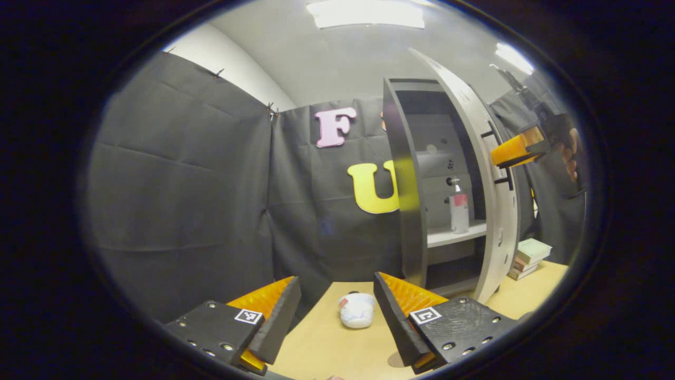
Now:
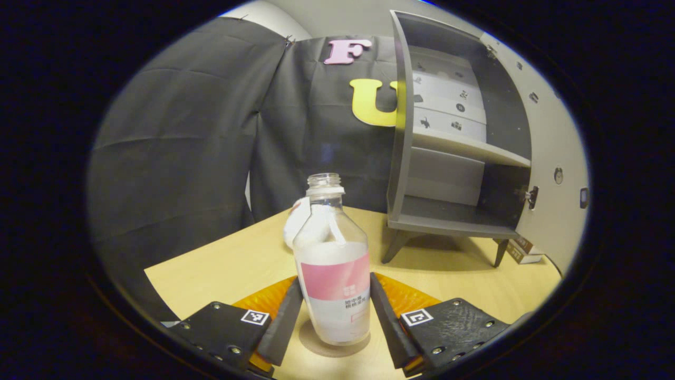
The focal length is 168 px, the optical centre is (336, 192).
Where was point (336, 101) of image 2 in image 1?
[339, 193]
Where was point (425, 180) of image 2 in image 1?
[433, 254]
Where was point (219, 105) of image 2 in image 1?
[229, 209]
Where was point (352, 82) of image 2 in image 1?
[349, 170]
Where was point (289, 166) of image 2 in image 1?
[309, 260]
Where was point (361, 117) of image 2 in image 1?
[365, 207]
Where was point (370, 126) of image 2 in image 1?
[375, 215]
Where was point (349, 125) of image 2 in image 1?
[356, 217]
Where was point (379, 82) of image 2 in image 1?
[374, 165]
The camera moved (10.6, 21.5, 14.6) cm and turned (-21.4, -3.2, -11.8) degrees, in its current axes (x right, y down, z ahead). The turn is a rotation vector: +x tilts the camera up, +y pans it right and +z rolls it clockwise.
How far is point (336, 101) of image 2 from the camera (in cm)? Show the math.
Match in image 1: (339, 193)
Lens distortion: too large to triangulate
Depth: about 78.5 cm
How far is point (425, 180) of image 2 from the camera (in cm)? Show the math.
Match in image 1: (433, 254)
Lens distortion: too large to triangulate
Depth: about 56.9 cm
